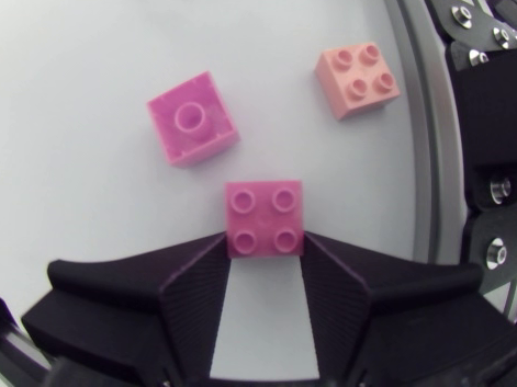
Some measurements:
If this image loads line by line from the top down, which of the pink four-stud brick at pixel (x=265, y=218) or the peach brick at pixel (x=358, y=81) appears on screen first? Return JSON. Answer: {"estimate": "the peach brick"}
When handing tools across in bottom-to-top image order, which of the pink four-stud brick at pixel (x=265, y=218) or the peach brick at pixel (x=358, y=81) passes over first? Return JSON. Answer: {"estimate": "the pink four-stud brick"}
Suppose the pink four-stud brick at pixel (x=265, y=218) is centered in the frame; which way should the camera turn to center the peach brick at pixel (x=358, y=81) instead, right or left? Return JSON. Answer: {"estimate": "right"}
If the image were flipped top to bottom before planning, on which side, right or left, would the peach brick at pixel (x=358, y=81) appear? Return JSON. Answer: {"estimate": "right"}
